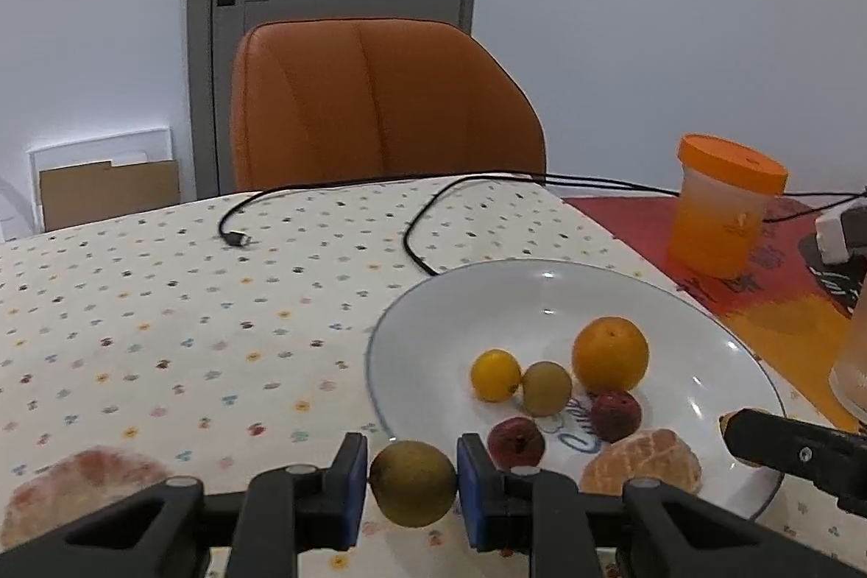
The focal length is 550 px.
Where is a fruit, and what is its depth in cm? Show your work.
Position in the image: (411, 477)
Endpoints: (394, 442), (433, 521)
Size in pixels = sqrt((433 - 394)^2 + (521 - 442)^2) = 88 px
Actual size ≈ 2.2 cm
Distance from the camera = focal length * actual size / size in pixels = 550 * 2.2 / 88 = 13.8 cm
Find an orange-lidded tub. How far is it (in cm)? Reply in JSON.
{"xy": [729, 182], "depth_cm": 37.6}
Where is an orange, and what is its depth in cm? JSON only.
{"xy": [611, 351], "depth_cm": 26.2}
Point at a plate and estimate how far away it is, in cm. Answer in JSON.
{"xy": [529, 308], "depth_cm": 31.8}
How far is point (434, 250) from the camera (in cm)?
41.4
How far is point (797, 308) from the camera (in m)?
0.40
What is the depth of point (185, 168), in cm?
153.6
